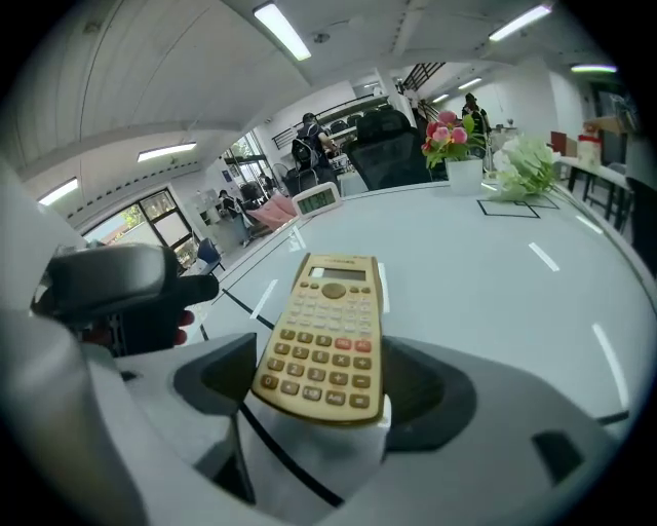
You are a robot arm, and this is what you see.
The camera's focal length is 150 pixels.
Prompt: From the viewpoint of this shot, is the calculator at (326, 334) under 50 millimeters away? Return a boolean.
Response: False

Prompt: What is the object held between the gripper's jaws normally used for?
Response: It is normally used for doing mathematical calculations.

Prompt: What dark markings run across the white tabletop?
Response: Black straight lines

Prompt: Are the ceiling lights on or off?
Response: On

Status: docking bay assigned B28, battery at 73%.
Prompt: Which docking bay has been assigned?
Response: The assigned docking bay is B28.

